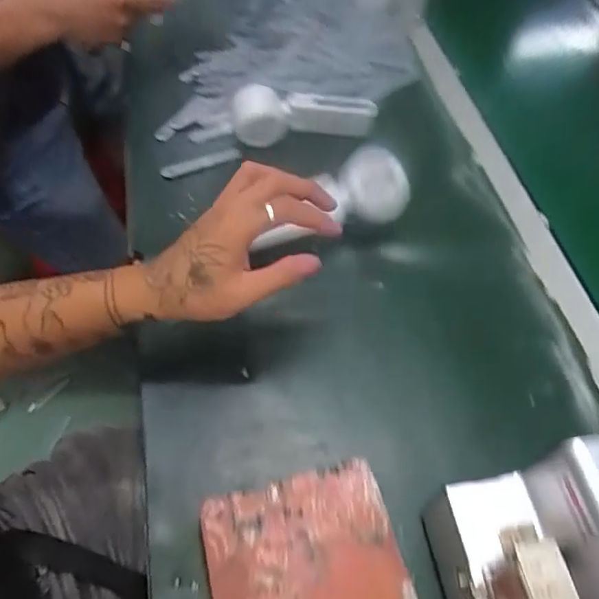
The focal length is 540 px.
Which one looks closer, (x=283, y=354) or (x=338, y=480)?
(x=338, y=480)

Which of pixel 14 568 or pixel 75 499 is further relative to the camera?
pixel 75 499

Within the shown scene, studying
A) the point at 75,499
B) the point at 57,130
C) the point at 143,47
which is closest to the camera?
the point at 75,499

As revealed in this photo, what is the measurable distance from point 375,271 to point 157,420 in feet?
0.807

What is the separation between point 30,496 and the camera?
55.5 centimetres

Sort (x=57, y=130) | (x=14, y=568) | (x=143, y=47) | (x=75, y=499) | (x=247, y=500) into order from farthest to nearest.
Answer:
(x=57, y=130)
(x=143, y=47)
(x=75, y=499)
(x=14, y=568)
(x=247, y=500)

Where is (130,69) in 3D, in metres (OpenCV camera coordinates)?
(-0.257, -0.349, 0.816)

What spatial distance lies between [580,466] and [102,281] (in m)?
0.351

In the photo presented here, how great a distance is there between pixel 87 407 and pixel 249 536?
1040 millimetres

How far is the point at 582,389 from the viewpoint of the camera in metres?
0.482

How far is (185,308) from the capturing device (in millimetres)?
397

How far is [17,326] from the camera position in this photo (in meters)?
0.409

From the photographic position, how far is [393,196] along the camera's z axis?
0.510 m

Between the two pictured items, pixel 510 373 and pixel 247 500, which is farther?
pixel 510 373

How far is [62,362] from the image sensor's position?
127.7cm

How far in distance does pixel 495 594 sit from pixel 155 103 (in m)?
0.763

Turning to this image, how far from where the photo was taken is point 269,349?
1.630ft

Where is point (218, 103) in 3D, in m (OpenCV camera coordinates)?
(-0.101, -0.246, 0.672)

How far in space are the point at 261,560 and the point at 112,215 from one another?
807 mm

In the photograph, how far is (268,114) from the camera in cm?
65.6

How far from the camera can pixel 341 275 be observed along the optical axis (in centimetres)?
53.1

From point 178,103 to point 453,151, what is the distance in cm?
39.1

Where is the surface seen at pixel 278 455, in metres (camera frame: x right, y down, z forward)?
(-0.017, 0.128, 0.441)
